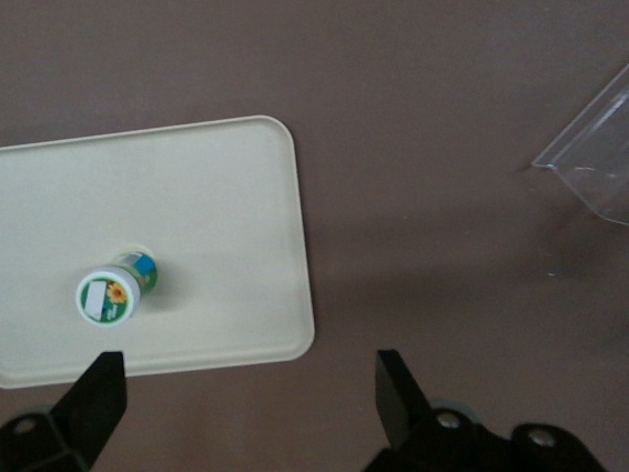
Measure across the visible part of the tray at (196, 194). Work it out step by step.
Physical span ≈ 27.1 cm
Edges: (111, 135), (139, 373)
Span in pixels = √((139 - 111)² + (373 - 135)²) = 240 px
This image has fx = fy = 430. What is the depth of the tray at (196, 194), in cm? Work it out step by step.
Distance = focal length · physical span / span in pixels = 430 · 27.1 / 240 = 48.6 cm
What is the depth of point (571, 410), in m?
0.492
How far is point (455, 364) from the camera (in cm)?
48.6
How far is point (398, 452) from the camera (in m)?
0.080
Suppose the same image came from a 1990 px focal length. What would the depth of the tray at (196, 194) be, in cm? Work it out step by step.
Distance = focal length · physical span / span in pixels = 1990 · 27.1 / 240 = 224.7 cm
